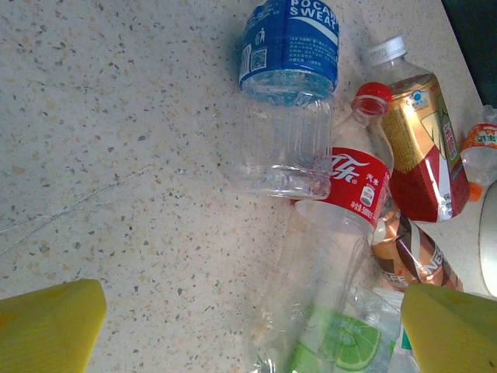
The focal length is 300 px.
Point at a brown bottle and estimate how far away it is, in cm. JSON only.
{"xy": [409, 258], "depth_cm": 27.5}
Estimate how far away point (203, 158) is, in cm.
19.9
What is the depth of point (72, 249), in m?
0.153
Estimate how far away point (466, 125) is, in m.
0.488
